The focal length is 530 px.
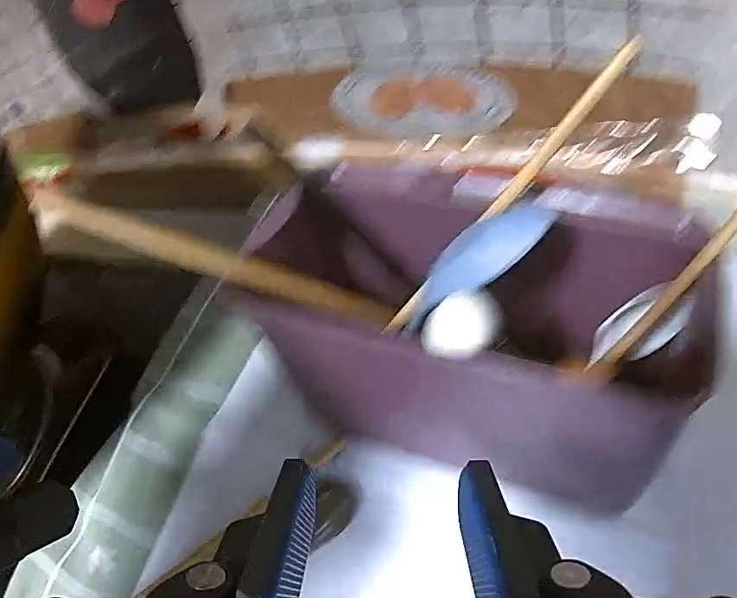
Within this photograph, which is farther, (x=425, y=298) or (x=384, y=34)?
(x=384, y=34)

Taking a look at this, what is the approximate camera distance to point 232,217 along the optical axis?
43.7 cm

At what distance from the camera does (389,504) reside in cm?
24.4

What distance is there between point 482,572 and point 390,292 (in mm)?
202

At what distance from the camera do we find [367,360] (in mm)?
195

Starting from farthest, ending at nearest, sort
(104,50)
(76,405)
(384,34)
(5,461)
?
(104,50), (76,405), (384,34), (5,461)

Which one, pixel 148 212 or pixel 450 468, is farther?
pixel 148 212

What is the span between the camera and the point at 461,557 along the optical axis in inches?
8.58

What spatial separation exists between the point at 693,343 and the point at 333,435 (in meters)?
0.183

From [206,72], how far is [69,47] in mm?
150

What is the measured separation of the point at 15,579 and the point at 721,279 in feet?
1.269

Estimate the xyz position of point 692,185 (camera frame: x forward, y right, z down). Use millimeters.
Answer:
(268, 190, -71)

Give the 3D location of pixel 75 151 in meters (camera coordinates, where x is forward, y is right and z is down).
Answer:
(0.484, -0.307, -0.159)

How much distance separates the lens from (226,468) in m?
0.274

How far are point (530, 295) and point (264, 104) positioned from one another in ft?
0.786

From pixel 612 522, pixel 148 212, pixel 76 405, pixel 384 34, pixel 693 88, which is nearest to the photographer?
pixel 612 522

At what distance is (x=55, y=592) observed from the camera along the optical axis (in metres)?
0.229

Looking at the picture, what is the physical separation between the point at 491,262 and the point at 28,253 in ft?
0.812

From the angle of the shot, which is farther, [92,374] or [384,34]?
[92,374]

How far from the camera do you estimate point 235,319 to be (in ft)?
1.122

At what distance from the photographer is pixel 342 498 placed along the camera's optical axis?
9.88 inches

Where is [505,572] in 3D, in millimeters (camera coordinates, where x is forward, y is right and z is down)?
(76, 22, 44)

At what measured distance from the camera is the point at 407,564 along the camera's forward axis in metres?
0.222
